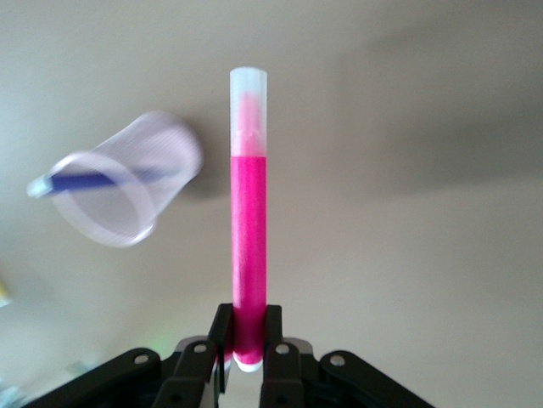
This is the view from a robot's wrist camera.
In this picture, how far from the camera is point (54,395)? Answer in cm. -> 9.5 centimetres
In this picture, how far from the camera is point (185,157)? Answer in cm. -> 30.6 centimetres
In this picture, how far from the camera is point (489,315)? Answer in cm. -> 36.0 centimetres
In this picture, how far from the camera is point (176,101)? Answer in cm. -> 30.6 centimetres
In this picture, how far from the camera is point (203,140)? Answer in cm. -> 32.4 centimetres
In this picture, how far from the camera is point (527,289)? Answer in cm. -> 32.6 centimetres
